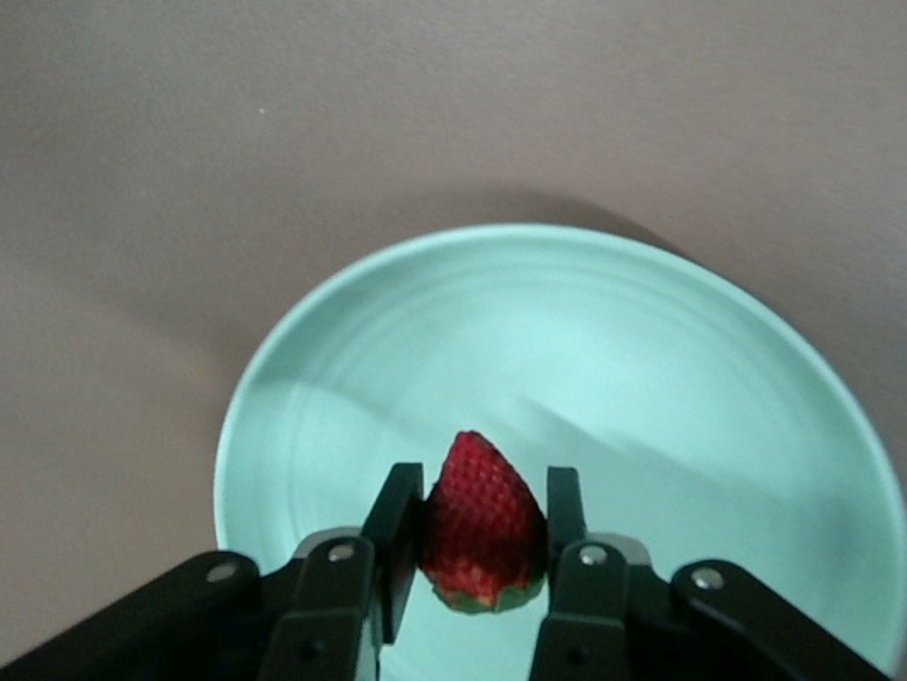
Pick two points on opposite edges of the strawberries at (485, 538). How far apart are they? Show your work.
Physical size ≈ 3.4 cm
Edge pixels: (478, 613), (495, 448)
Apparent size = √((495 − 478)² + (613 − 448)²) = 166 px
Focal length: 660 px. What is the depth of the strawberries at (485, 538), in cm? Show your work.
Distance = focal length × physical size ÷ apparent size = 660 × 3.4 ÷ 166 = 13.5 cm
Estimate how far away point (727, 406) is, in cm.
18.8
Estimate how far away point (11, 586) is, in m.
0.257
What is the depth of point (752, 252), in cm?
18.2
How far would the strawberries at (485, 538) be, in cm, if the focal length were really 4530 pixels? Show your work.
Distance = focal length × physical size ÷ apparent size = 4530 × 3.4 ÷ 166 = 92.8 cm
